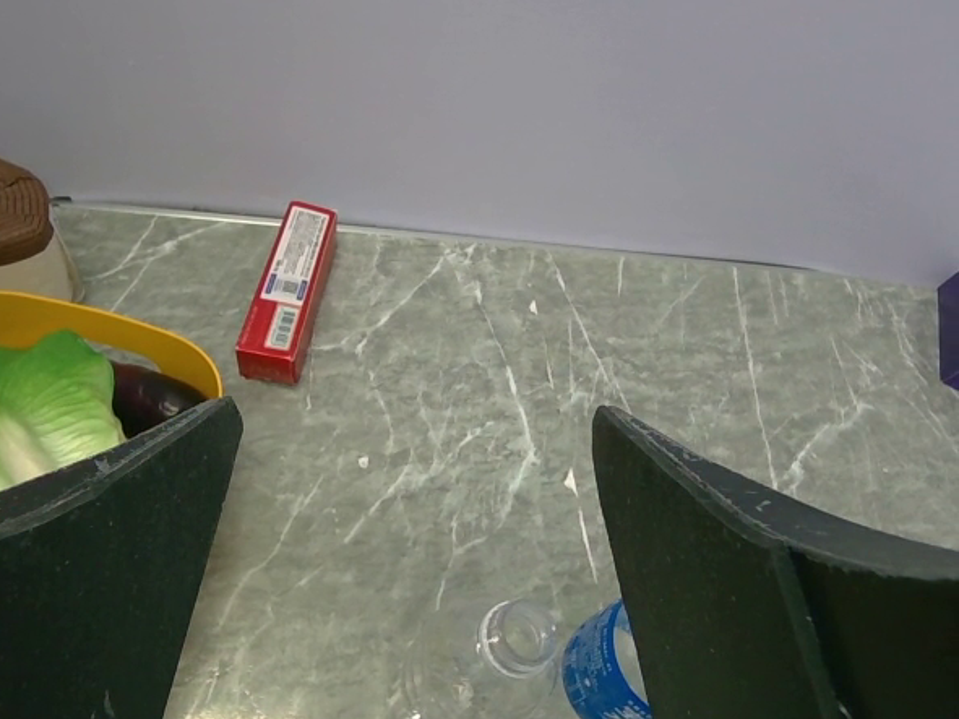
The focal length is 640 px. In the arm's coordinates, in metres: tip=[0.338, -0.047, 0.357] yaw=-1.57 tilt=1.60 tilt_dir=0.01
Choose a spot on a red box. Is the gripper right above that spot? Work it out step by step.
Red box: pixel (275, 336)
Going straight down, the gripper lands at: (320, 714)
Error right in the image ≈ -0.076 m
Error up in the image ≈ 0.263 m
Image right, in the arm's axes = (cos(yaw), sin(yaw)) = (cos(-1.57), sin(-1.57)) = (0.001, -1.000)
Image up, in the arm's axes = (-sin(yaw), cos(yaw)) = (1.000, 0.001)
Move = error right * image right + error up * image up = -0.076 * (0.001, -1.000) + 0.263 * (1.000, 0.001) = (0.263, 0.076) m
Target = tip + move = (0.338, -0.047) + (0.263, 0.076) = (0.601, 0.029) m
Distance to move = sqrt(0.263^2 + 0.076^2) = 0.274 m
Lined up (within 0.02 m)? 0.274 >= 0.02, so no
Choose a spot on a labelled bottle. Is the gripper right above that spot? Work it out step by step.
Labelled bottle: pixel (604, 685)
Going straight down, the gripper lands at: (320, 714)
Error right in the image ≈ 0.135 m
Error up in the image ≈ -0.004 m
Image right, in the arm's axes = (cos(yaw), sin(yaw)) = (cos(-1.57), sin(-1.57)) = (0.001, -1.000)
Image up, in the arm's axes = (-sin(yaw), cos(yaw)) = (1.000, 0.001)
Move = error right * image right + error up * image up = 0.135 * (0.001, -1.000) + (-0.004) * (1.000, 0.001) = (-0.004, -0.135) m
Target = tip + move = (0.338, -0.047) + (-0.004, -0.135) = (0.334, -0.182) m
Distance to move = sqrt((-0.004)^2 + (-0.135)^2) = 0.135 m
Lined up (within 0.02 m)? 0.135 >= 0.02, so no
